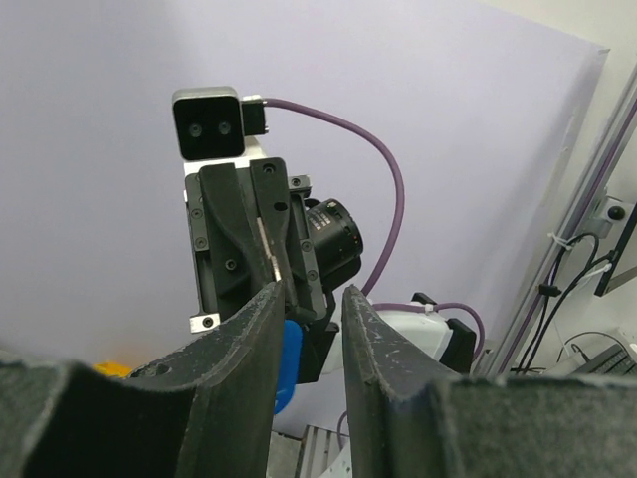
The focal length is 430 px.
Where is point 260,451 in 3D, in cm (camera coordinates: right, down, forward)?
(-1.4, 5.1, 10.3)

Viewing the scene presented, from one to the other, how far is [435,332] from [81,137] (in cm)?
69.4

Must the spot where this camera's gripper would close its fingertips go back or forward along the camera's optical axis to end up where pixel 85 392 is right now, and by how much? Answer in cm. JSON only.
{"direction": "back", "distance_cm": 11.3}

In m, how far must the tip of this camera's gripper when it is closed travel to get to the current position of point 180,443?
0.10

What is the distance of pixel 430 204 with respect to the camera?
77.7 centimetres

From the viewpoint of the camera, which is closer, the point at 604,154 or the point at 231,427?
the point at 231,427

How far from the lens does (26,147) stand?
79.3 centimetres

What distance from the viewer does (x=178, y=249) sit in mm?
824

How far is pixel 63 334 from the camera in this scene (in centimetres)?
90.3

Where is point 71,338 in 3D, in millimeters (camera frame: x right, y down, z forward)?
(-516, 207, 903)

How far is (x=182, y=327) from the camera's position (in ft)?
2.87

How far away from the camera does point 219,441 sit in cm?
6.6

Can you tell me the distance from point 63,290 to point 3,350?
8.43 inches

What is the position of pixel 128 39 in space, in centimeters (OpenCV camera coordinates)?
(-31.7, -33.4, 72.4)

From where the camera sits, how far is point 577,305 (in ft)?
3.00

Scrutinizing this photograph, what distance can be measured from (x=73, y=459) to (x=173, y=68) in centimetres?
79.4

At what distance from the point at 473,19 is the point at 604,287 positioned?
1.514ft

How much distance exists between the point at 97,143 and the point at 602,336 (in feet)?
3.40

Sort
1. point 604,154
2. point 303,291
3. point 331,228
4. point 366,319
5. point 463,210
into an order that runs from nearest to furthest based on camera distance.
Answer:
point 366,319, point 303,291, point 331,228, point 604,154, point 463,210

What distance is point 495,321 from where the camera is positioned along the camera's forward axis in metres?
0.84

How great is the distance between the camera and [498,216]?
779 millimetres

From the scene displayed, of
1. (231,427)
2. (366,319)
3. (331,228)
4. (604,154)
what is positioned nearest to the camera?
(231,427)

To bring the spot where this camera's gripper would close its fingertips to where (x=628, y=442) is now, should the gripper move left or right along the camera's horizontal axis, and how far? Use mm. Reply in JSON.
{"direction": "right", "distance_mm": 24}

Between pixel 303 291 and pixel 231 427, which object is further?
pixel 303 291

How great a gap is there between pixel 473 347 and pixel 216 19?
0.64 m

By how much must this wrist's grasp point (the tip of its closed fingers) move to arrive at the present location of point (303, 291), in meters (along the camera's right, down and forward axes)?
(-0.007, 0.011, 0.096)

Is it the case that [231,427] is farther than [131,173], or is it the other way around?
[131,173]
